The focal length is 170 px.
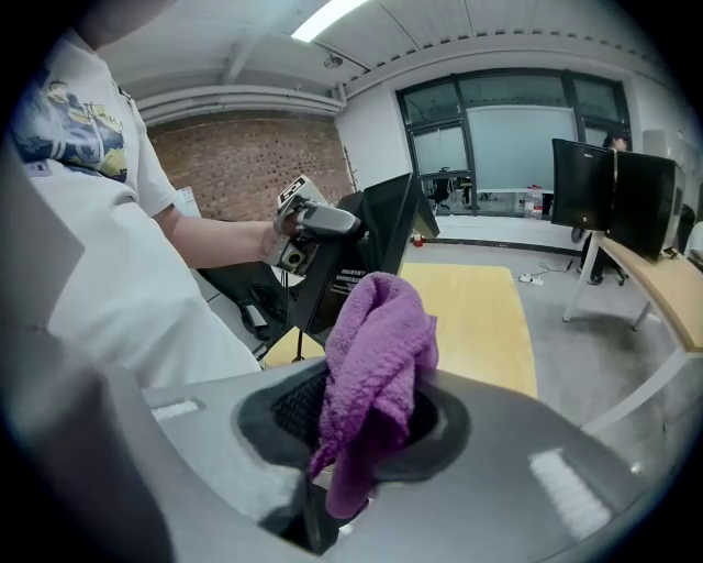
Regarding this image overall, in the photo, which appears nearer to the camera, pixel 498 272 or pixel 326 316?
pixel 326 316

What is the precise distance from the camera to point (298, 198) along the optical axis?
0.724 ft

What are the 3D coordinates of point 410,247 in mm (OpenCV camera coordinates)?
(845, -496, 2566)

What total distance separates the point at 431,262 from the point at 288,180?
210.8 cm

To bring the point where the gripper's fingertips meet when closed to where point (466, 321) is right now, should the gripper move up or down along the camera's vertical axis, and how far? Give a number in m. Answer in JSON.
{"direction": "down", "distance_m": 0.046}

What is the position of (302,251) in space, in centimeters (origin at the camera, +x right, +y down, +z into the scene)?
(-8.0, -4.1, 23.4)

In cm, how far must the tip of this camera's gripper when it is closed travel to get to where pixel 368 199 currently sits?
16.4

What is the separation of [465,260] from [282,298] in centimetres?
206.2

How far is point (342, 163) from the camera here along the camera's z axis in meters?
2.470

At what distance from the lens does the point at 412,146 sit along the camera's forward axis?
6.765 feet

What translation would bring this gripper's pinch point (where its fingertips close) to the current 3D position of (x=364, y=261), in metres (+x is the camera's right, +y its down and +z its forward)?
(0.013, -0.069, 0.046)

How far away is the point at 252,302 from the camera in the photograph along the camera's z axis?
830 millimetres

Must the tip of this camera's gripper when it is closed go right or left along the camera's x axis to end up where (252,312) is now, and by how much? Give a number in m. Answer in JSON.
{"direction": "left", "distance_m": 0.596}

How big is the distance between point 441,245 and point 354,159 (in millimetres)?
1991

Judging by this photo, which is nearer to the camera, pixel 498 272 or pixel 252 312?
pixel 498 272

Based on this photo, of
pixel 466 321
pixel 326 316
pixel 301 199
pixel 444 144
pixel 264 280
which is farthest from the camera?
pixel 444 144

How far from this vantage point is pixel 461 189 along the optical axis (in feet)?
6.679

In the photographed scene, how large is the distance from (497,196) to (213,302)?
3390mm

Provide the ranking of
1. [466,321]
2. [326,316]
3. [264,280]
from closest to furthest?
1. [326,316]
2. [466,321]
3. [264,280]

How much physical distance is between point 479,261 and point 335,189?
7.610ft

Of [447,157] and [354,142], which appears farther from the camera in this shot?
[354,142]

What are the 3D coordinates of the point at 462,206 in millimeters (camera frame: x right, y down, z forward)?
(1595, -1101, 2156)

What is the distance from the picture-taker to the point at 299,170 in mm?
1940

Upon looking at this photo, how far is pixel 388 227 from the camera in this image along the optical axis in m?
0.147

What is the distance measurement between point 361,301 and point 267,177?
2231 mm

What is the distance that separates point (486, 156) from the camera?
1.595m

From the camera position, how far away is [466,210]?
2154 mm
